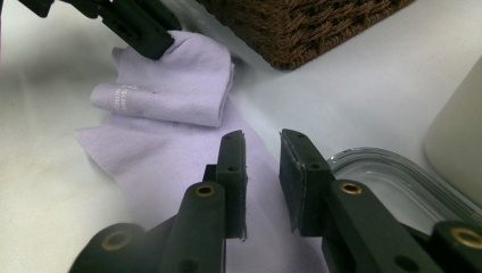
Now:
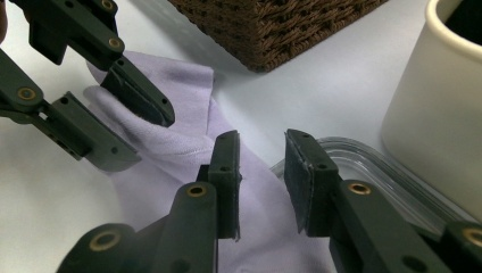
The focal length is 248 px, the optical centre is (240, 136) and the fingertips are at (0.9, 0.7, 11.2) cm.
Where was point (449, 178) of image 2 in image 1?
out of view
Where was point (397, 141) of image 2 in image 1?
[446, 156]
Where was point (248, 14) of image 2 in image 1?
[277, 4]
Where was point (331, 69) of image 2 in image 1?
[364, 70]
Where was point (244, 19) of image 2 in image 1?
[272, 11]
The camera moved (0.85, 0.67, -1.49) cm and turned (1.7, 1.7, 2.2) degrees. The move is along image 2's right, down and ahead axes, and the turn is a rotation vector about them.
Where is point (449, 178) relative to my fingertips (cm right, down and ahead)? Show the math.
Match in image 1: out of view, so can't triangulate
Estimated depth ≈ 10.9 cm
Right of the camera = (x - centre x) × depth / focal length = (449 - 240) × 10.9 / 248 = 9.2 cm
Down from the camera = (y - centre y) × depth / focal length = (178 - 136) × 10.9 / 248 = 1.8 cm
From the fingertips = (right, down, depth) - fingertips = (9.2, 1.8, 10.9) - (0.9, 0.7, 11.2) = (8.3, 1.1, -0.3) cm
Would closing now pinch that exact spot? no
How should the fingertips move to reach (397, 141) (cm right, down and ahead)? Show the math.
Match in image 1: (446, 156)
Lens distortion: small
With the camera's turn undone = (446, 156) rotated by (-1.7, -1.7, -2.2) degrees = (435, 155)
Shift in x = 435 - 397 = 38 px
Pixels from centre = 435 - 240 = 195 px
Depth = (focal length × move right - pixels from centre × move ahead) / shift = (248 × 0.85 - 195 × (-1.49)) / 38 = (210.8 - (-290.55)) / 38 = 501.35 / 38 = 13.2 cm
Right of the camera = (x - centre x) × depth / focal length = (397 - 240) × 13.2 / 248 = 8.4 cm
Down from the camera = (y - centre y) × depth / focal length = (141 - 136) × 13.2 / 248 = 0.3 cm
From the fingertips = (right, down, depth) - fingertips = (8.4, 0.3, 13.2) - (0.9, 0.7, 11.2) = (7.5, -0.4, 2.0) cm
Would closing now pinch that exact spot? no
